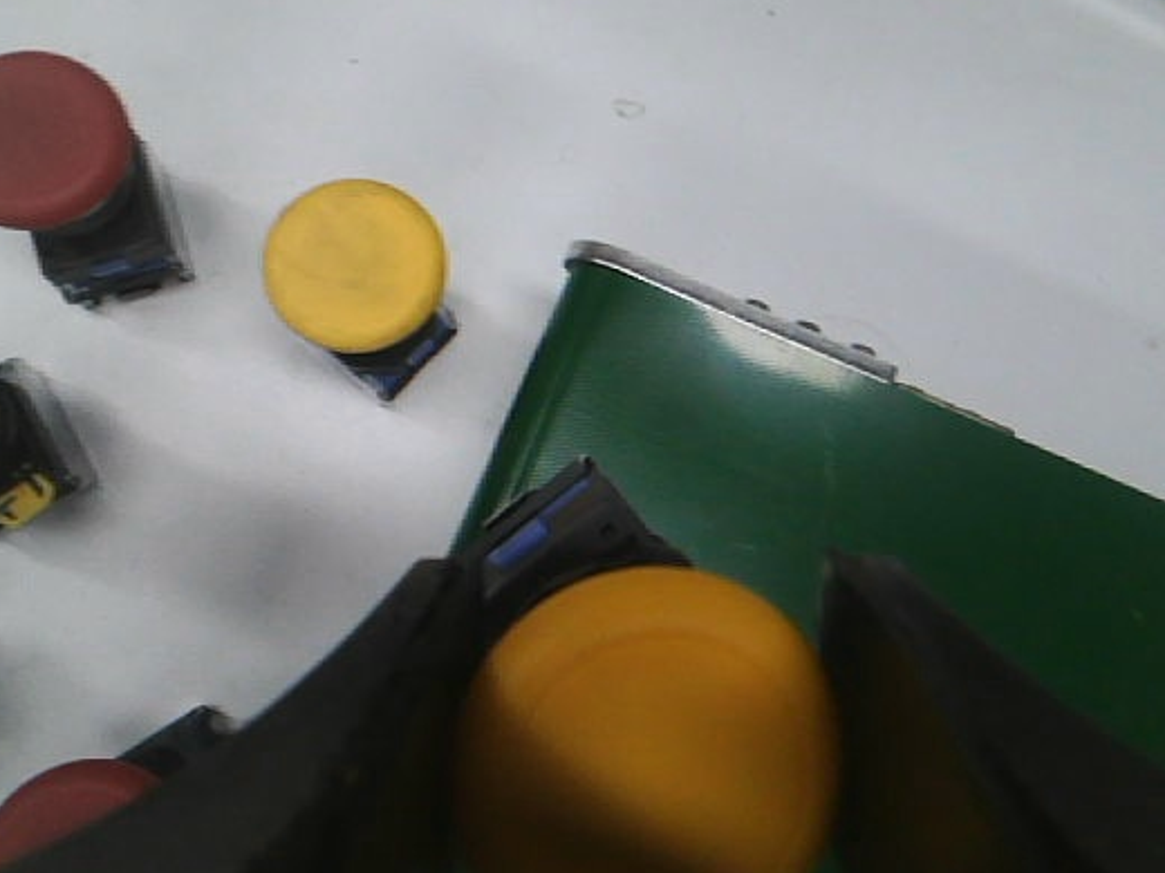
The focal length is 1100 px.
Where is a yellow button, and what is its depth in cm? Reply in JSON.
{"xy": [646, 755], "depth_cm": 10.3}
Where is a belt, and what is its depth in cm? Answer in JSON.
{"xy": [1007, 562], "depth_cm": 25.3}
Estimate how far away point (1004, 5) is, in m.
0.362
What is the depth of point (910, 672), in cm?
9.6
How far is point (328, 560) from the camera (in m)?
0.295
